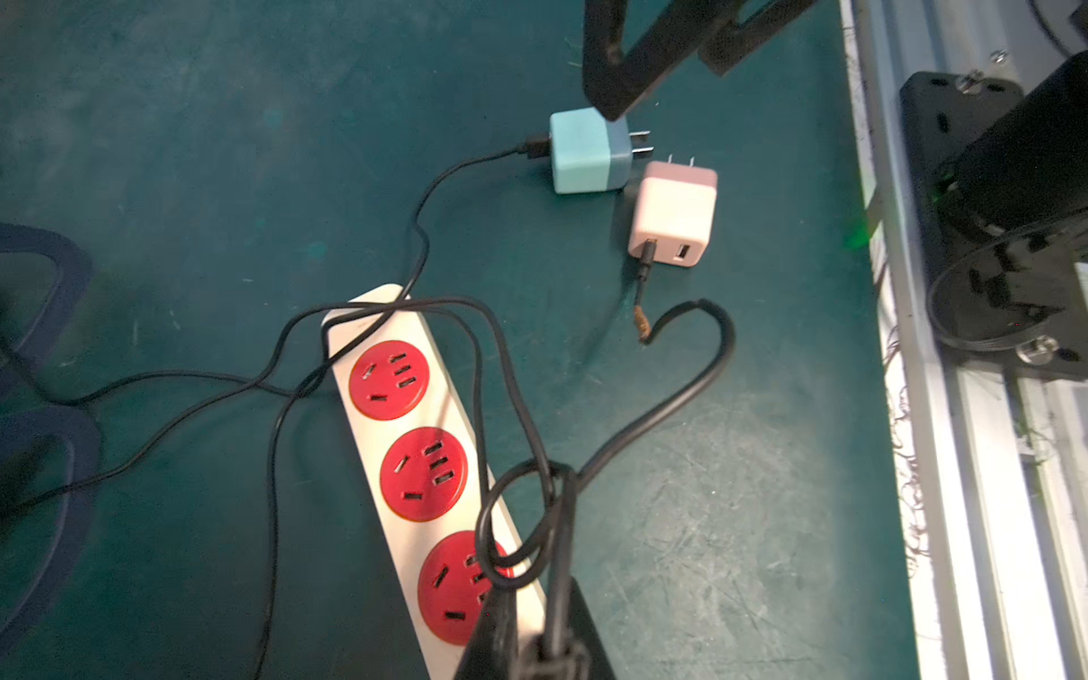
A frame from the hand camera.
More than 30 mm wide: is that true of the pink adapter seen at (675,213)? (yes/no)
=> Yes
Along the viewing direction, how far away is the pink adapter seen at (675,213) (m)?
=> Roughly 0.198 m from the viewpoint.
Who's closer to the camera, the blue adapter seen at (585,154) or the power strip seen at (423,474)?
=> the power strip
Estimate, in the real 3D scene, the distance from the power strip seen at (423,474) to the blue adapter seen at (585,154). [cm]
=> About 17.8 cm, straight-line.
